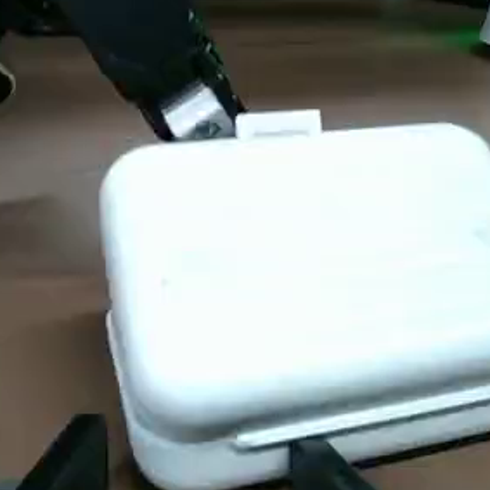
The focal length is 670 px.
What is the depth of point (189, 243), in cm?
15.5
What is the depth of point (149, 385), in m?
0.136
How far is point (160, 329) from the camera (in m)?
0.140
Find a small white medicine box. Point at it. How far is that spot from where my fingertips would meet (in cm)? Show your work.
Where the fingertips would meet: pixel (204, 447), depth ~ 15.6 cm
Small white medicine box: pixel (362, 290), depth ~ 15.0 cm
Ahead = object depth - fingertip depth = 15.0 - 15.6 = -0.6 cm
Right of the fingertips ~ 3.6 cm
Down from the fingertips ~ -3.7 cm
Straight-line distance = sqrt(ahead**2 + right**2 + down**2) = sqrt((-0.6)**2 + 3.6**2 + (-3.7)**2) = 5.2 cm
